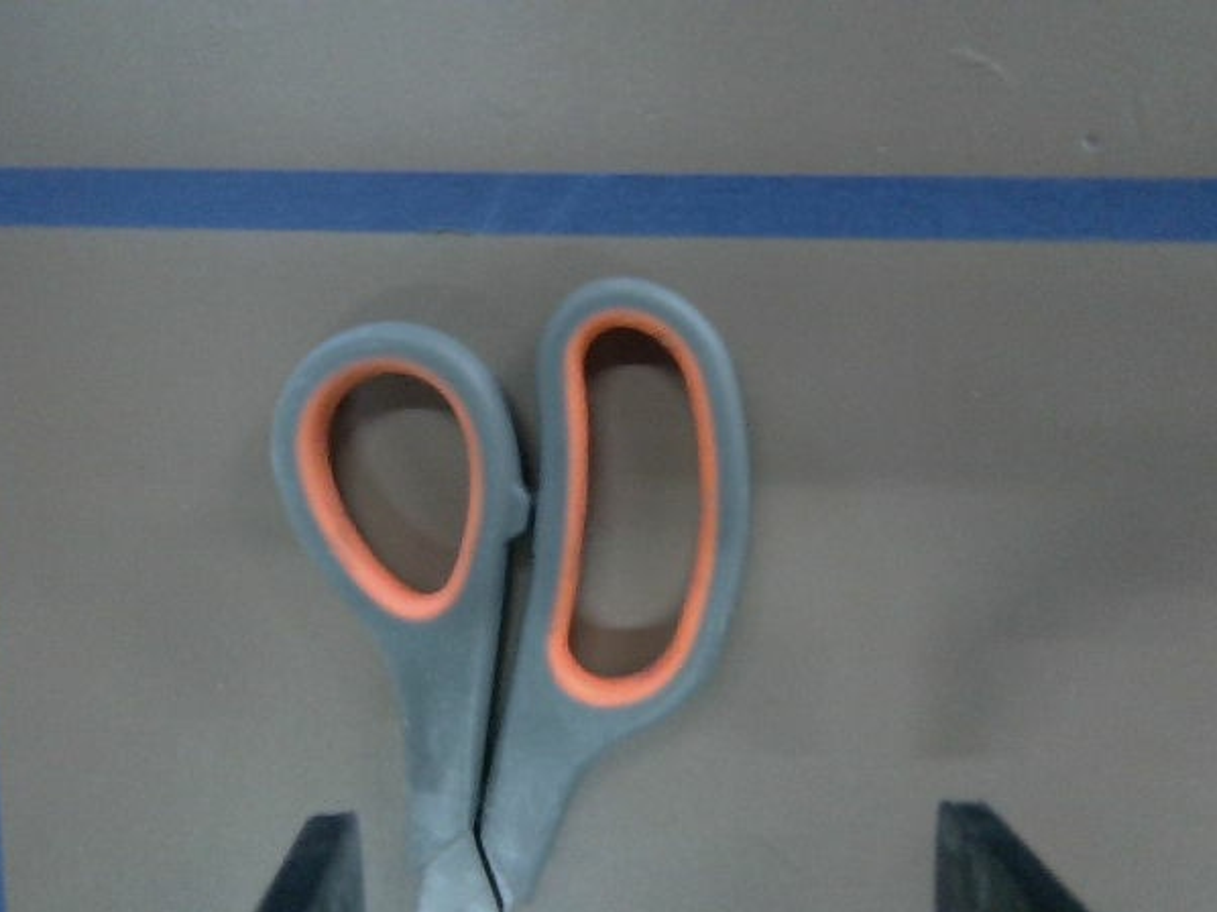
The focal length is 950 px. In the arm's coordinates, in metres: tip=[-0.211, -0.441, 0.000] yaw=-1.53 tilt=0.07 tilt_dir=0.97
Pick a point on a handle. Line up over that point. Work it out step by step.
Handle: pixel (564, 713)
Spot straight below the gripper: (642, 813)
Offset right in the picture ≈ -0.013 m
Offset up in the picture ≈ 0.021 m
Picture right, in the arm's axes = (cos(yaw), sin(yaw)) = (cos(-1.53), sin(-1.53)) = (0.041, -0.999)
Picture up, in the arm's axes = (-sin(yaw), cos(yaw)) = (0.999, 0.041)
Move = offset right · picture right + offset up · picture up = -0.013 · (0.041, -0.999) + 0.021 · (0.999, 0.041) = (0.020, 0.014) m
Goal = tip + move = (-0.211, -0.441) + (0.020, 0.014) = (-0.191, -0.427) m
Length of the move = √(0.020² + 0.014²) = 0.024 m
Already lined up (within 0.02 m)? 0.024 ≥ 0.02, so no
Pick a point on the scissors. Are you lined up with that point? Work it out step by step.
Scissors: pixel (483, 819)
Spot straight below the gripper: (642, 813)
Offset right in the picture ≈ -0.028 m
Offset up in the picture ≈ 0.000 m
Picture right, in the arm's axes = (cos(yaw), sin(yaw)) = (cos(-1.53), sin(-1.53)) = (0.041, -0.999)
Picture up, in the arm's axes = (-sin(yaw), cos(yaw)) = (0.999, 0.041)
Move = offset right · picture right + offset up · picture up = -0.028 · (0.041, -0.999) + 0.000 · (0.999, 0.041) = (-0.001, 0.028) m
Goal = tip + move = (-0.211, -0.441) + (-0.001, 0.028) = (-0.212, -0.413) m
Length of the move = √((-0.001)² + 0.028²) = 0.028 m
Lined up (within 0.02 m)? 0.028 ≥ 0.02, so no
